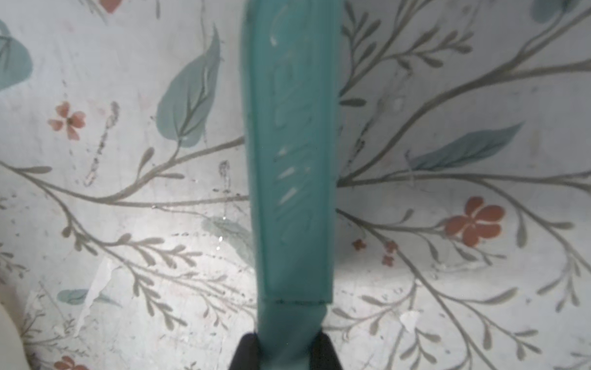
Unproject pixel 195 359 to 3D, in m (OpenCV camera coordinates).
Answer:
(-0.039, 0.063, 0.132)

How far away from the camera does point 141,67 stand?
92 millimetres

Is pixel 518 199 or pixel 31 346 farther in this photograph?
pixel 31 346

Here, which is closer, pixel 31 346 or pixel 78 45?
pixel 78 45

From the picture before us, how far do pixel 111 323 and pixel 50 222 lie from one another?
0.043 metres

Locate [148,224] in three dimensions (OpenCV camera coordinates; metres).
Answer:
(-0.049, 0.012, 0.111)

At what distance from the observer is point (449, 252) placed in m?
0.106

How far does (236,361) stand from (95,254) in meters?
0.068

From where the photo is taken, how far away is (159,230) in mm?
111

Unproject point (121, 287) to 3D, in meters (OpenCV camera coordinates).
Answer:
(-0.064, 0.034, 0.121)

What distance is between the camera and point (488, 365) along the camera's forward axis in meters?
0.122

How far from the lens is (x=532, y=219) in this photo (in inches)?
3.94

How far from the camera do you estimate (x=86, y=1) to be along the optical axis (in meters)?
0.086

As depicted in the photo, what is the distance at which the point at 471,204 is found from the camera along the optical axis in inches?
3.92

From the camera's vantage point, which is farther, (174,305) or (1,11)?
(174,305)

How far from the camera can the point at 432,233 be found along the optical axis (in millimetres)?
104

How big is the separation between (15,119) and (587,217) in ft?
0.575

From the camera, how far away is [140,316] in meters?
0.126

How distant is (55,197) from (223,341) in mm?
76

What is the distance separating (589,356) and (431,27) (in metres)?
0.119

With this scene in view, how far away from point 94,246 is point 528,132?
0.141 metres
